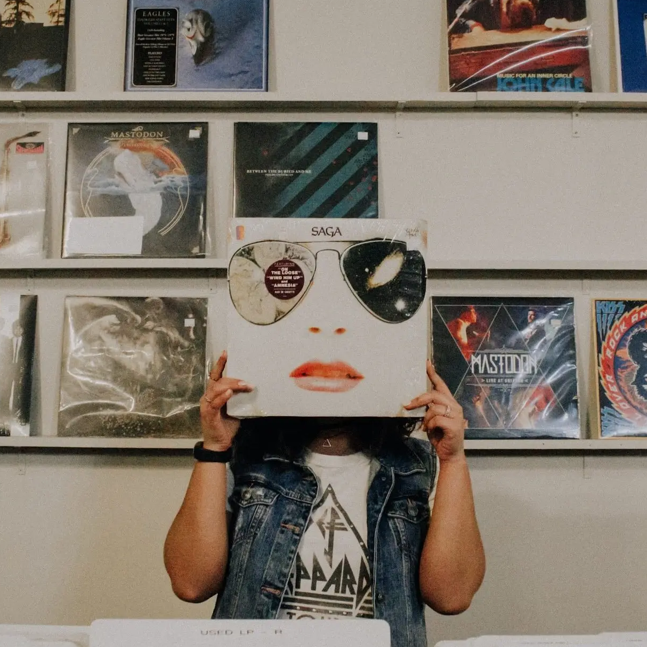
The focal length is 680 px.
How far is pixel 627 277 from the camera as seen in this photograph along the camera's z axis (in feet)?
5.95

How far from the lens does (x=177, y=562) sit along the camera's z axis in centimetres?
110

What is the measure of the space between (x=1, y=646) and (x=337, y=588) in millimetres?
626

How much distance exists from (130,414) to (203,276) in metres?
0.41

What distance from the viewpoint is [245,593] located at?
43.5 inches

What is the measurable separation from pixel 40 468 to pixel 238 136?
1.02 metres

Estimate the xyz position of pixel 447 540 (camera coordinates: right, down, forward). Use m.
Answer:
(0.20, 0.35, 1.09)

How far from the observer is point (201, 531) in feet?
3.56

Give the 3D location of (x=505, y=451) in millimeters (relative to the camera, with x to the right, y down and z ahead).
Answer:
(473, 332, 1752)

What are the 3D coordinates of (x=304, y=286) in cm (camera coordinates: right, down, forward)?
(-3, -6, 107)

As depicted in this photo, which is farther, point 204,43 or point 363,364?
point 204,43

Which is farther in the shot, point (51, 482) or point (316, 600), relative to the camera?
point (51, 482)

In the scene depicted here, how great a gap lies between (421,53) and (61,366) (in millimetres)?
1292

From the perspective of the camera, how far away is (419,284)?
1.08m

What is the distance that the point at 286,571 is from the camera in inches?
43.0

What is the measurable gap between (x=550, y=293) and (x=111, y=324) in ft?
3.83

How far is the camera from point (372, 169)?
181cm

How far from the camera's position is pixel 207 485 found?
1.10 m

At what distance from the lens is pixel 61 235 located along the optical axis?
6.05 ft

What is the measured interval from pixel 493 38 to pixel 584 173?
441mm
